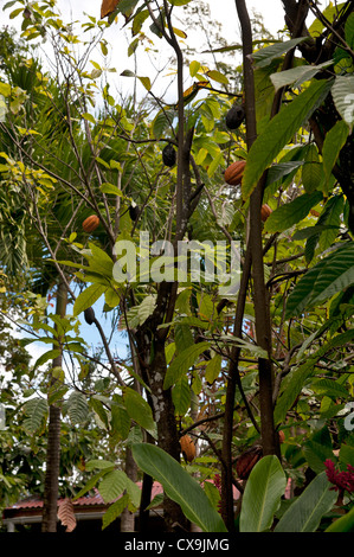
the orange cacao pod at (248, 461) depth (m): 3.80
width of the orange cacao pod at (248, 461) (m): 0.08
the orange cacao pod at (248, 461) longest visible dimension (m): 0.17
